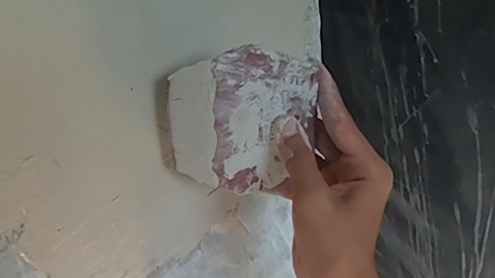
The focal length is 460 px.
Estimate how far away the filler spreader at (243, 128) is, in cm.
30.2
